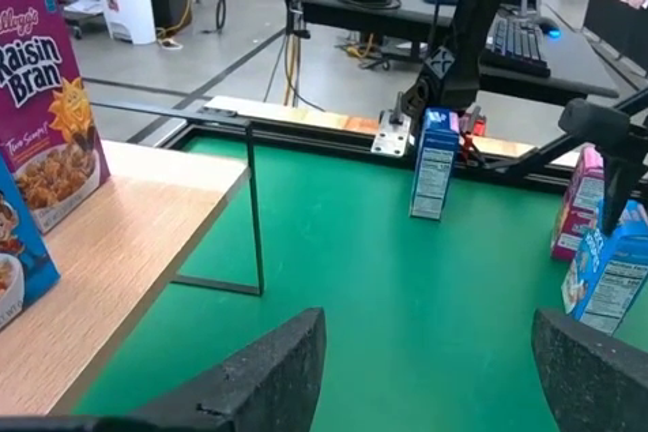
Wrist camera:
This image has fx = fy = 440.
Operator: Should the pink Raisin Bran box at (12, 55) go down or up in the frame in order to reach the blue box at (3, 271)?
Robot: Down.
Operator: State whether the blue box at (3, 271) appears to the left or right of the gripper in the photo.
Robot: Left.
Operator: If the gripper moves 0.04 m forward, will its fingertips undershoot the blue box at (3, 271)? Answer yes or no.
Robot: Yes.
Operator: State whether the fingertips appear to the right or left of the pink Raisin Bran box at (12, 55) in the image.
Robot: Right.
